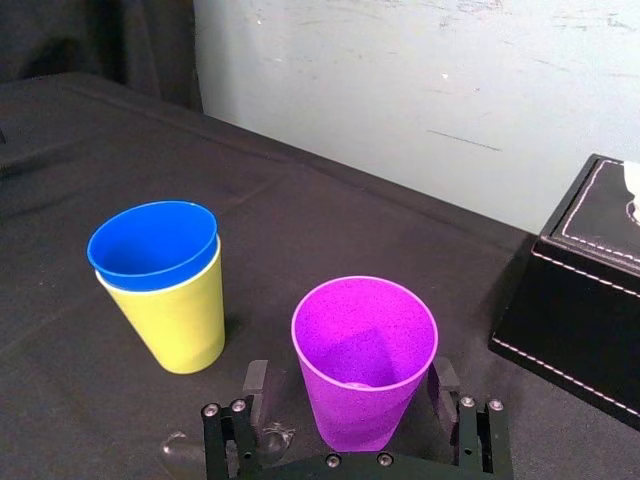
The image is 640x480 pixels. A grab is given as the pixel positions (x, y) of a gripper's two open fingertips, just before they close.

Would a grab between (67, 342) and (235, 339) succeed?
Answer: No

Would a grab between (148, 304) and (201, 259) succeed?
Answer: No

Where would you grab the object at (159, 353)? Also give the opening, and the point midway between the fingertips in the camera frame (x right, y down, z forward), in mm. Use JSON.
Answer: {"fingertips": [[85, 303], [240, 253]], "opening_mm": 85, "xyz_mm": [-87, 17, 220]}

